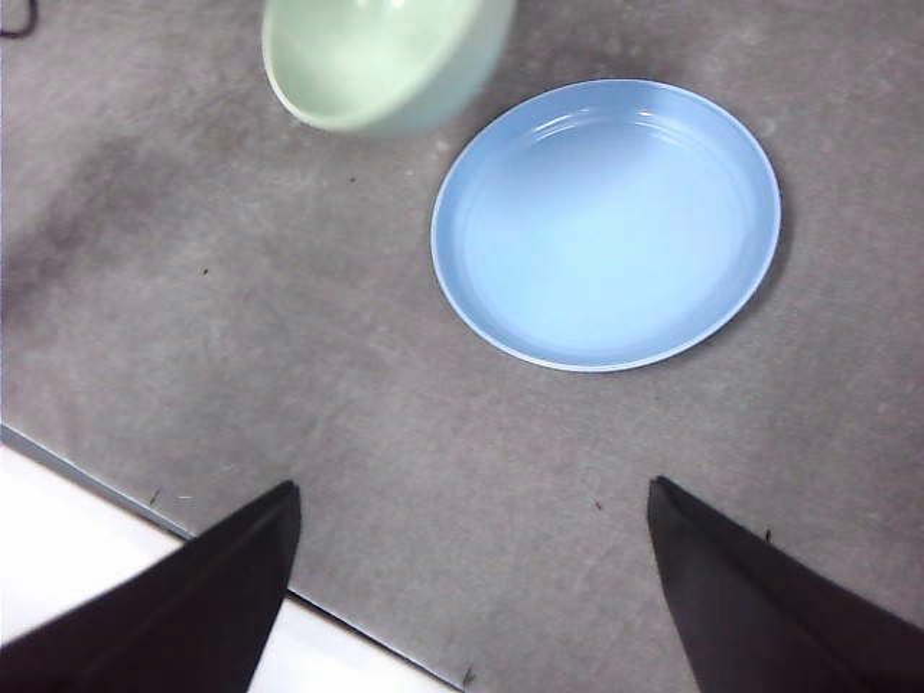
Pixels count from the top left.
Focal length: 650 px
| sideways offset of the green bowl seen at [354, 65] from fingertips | left 7.2 centimetres |
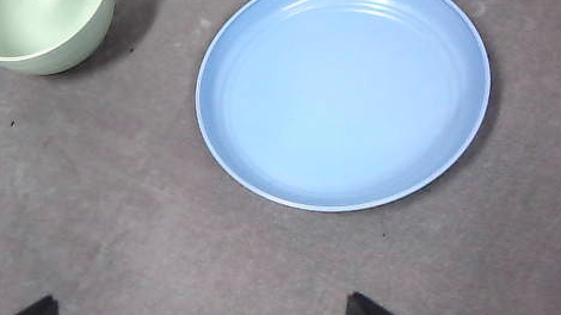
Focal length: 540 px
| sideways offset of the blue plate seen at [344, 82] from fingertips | right 10.6 centimetres |
